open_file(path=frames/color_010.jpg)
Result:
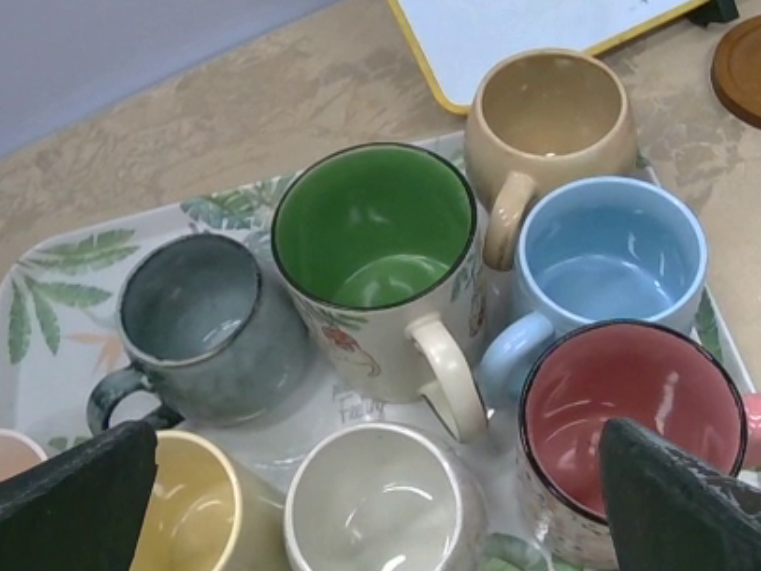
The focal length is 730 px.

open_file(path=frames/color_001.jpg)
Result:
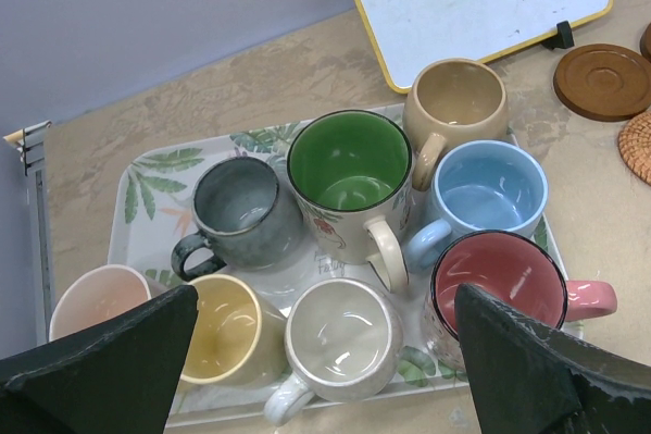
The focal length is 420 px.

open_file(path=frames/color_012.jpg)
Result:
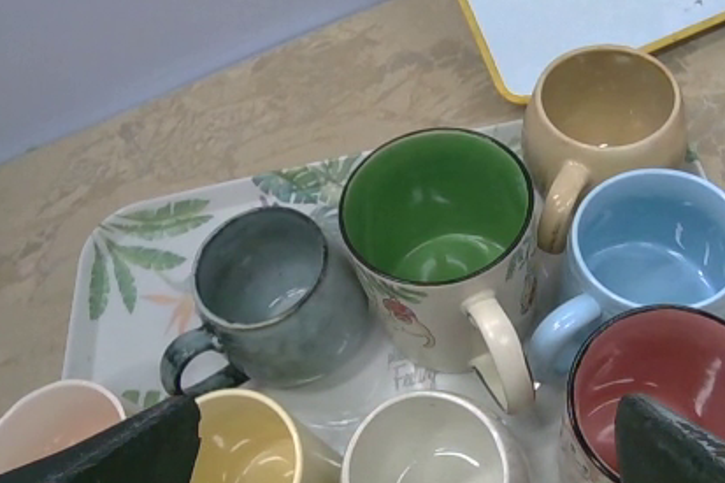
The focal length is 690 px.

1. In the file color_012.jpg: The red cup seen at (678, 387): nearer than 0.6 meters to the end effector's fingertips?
yep
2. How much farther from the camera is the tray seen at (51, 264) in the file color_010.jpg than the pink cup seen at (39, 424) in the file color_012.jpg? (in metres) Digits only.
0.147
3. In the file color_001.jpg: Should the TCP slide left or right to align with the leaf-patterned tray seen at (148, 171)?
left
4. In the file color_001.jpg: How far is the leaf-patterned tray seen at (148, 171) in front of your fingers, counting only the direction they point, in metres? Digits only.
0.307
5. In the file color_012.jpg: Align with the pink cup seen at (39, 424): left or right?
left
